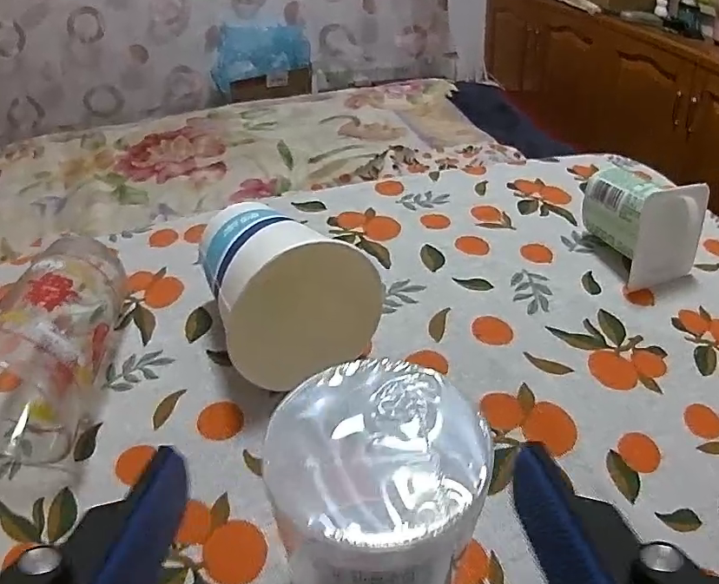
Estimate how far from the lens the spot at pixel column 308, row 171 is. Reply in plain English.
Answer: About 102.5 cm from the camera.
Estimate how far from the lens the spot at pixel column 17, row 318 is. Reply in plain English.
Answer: About 18.9 cm from the camera.
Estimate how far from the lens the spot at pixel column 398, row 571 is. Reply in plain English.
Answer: About 10.8 cm from the camera.
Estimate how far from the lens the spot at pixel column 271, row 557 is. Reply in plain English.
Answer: About 17.4 cm from the camera.
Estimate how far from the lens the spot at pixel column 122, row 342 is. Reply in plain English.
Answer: About 26.4 cm from the camera.
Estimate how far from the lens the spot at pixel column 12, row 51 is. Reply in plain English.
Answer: About 157.5 cm from the camera.
